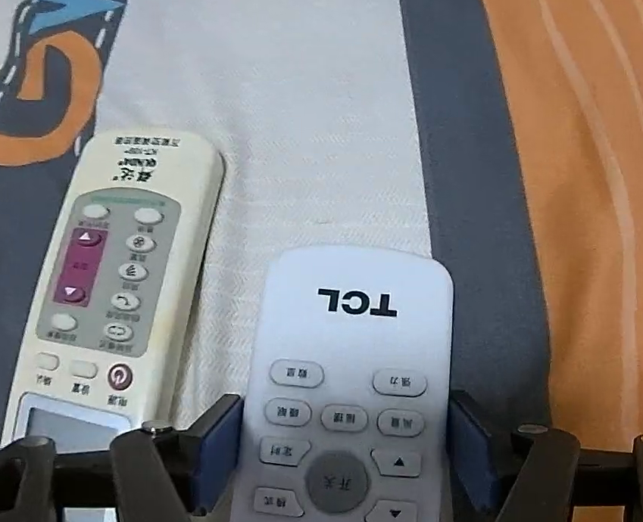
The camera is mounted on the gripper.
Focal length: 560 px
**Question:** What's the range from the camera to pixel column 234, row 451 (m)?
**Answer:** 0.119

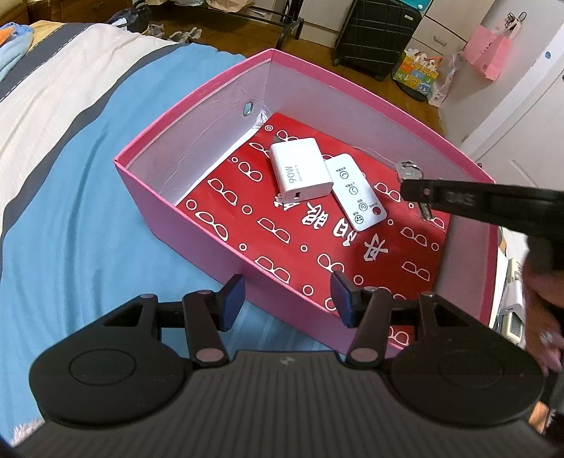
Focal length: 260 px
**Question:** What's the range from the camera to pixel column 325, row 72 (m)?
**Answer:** 0.234

